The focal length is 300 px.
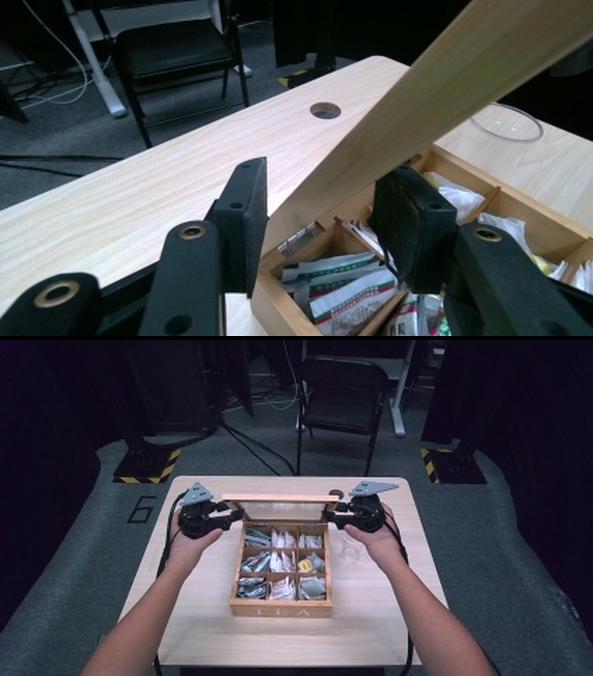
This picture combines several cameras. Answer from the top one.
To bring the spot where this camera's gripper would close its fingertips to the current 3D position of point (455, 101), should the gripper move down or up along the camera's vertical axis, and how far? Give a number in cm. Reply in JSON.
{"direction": "up", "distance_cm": 2.0}

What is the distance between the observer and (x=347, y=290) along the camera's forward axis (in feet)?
0.610

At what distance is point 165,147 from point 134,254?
6.41 inches

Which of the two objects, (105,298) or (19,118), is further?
(19,118)

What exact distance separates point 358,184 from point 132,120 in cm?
166.3

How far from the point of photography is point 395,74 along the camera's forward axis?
1.909 feet

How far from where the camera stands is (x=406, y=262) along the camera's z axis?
7.9 centimetres

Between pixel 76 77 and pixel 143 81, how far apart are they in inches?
43.12

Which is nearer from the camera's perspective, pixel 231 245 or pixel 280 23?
pixel 231 245

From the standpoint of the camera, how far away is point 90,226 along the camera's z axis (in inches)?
12.42

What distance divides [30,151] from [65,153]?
5.94 inches

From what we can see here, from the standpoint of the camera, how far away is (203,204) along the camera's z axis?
0.340 m

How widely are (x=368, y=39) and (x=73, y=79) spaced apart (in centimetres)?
169.2

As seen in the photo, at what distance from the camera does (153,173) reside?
1.224ft

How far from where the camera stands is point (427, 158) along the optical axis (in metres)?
0.310

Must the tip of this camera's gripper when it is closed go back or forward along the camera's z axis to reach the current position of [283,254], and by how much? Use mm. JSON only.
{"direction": "forward", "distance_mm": 103}

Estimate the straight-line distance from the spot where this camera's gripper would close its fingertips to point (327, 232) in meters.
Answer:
0.130

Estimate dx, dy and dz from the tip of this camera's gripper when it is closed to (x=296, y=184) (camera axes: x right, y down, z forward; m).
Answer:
(-0.010, 0.012, 0.255)

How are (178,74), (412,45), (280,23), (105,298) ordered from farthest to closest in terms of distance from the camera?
1. (280,23)
2. (412,45)
3. (178,74)
4. (105,298)

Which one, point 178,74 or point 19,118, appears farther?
point 19,118

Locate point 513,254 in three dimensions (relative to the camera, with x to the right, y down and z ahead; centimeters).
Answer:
(4.5, 1.8, 6.2)

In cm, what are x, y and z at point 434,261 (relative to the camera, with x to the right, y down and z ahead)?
(3.5, 2.3, 7.6)

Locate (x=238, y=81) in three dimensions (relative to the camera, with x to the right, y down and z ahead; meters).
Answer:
(-0.338, -0.501, 1.764)

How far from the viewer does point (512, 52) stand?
4.8 centimetres

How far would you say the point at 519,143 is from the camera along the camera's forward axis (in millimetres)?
290

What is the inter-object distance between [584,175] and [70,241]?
0.607 m

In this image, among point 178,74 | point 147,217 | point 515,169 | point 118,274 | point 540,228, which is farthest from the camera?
point 178,74
